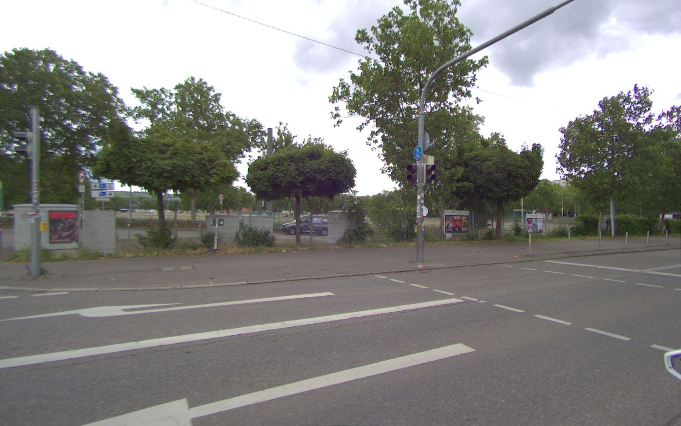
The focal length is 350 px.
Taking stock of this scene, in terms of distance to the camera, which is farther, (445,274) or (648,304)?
(445,274)

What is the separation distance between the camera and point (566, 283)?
785 cm

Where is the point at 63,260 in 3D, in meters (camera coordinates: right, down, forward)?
(-7.01, 1.07, 8.76)

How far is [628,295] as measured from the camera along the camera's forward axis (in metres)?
6.72

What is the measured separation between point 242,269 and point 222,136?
78.0 ft

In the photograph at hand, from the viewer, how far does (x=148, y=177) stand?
996 cm

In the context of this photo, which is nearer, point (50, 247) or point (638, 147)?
point (50, 247)

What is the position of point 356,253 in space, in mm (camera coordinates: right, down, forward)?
(464, 1223, 11718)

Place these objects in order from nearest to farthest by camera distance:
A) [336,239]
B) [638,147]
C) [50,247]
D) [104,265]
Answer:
[104,265] < [50,247] < [336,239] < [638,147]

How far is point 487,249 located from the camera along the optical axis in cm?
1437

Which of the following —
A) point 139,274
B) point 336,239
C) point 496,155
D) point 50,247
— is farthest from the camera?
point 496,155

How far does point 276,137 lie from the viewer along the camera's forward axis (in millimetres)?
35018

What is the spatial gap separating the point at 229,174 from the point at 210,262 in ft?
10.9

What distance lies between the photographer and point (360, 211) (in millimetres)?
15324

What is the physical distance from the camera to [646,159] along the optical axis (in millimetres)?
22390

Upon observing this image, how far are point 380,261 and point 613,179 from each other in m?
21.4

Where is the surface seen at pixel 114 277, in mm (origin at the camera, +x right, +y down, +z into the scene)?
(-4745, 1228, 7248)

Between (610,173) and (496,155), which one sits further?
(610,173)

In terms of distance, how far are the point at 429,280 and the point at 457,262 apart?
11.0 ft

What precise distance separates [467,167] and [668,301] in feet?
40.2

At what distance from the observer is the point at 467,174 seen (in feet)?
58.0

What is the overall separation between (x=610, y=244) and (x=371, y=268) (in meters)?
15.9

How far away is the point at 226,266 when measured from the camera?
869 centimetres
